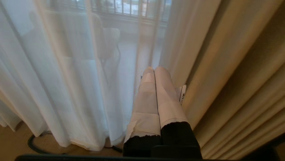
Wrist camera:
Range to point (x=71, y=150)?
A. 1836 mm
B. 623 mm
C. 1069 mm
C
